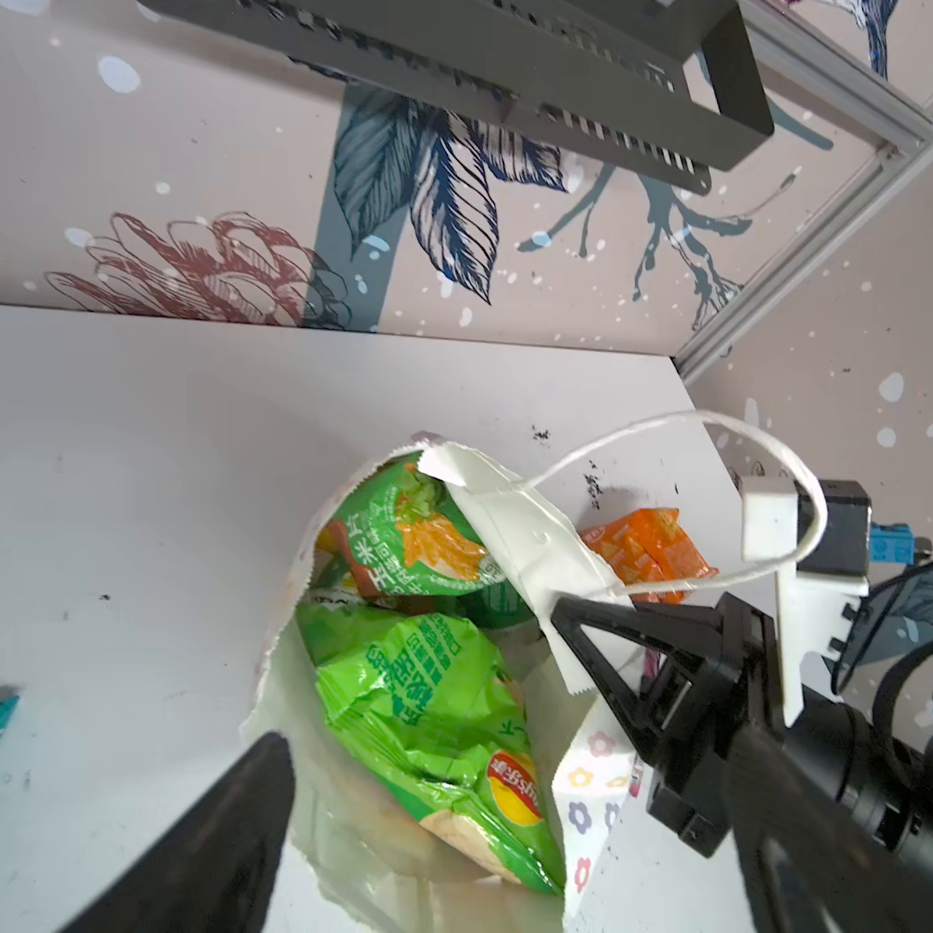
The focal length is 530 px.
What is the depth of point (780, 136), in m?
0.61
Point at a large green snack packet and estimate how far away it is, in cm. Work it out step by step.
Pixel: (399, 529)
Endpoints: (363, 483), (440, 594)
Apparent size = √((440 - 363)² + (594 - 483)²) = 135 px
Physical size ≈ 8.3 cm
Distance from the camera = focal length · physical size / apparent size = 530 · 8.3 / 135 = 32.6 cm
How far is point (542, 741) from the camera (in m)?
0.30
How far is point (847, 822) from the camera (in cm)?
7.1
